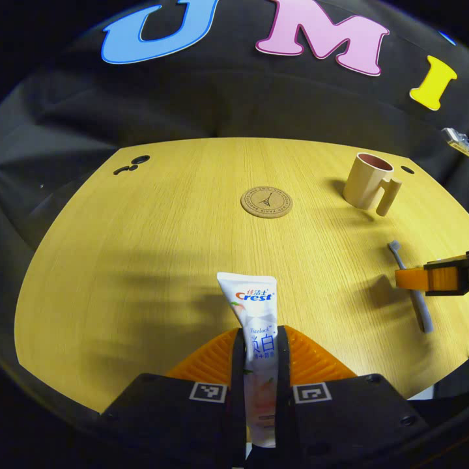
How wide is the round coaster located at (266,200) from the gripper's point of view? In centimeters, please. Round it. 9 cm.
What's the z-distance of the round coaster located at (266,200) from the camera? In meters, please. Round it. 0.37 m.
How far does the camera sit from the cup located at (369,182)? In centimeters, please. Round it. 32 cm.
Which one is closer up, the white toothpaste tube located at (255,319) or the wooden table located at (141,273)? The white toothpaste tube.
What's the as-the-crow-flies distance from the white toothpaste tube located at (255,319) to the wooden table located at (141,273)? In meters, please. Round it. 0.20 m.
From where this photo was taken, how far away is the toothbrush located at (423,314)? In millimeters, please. 221 mm.
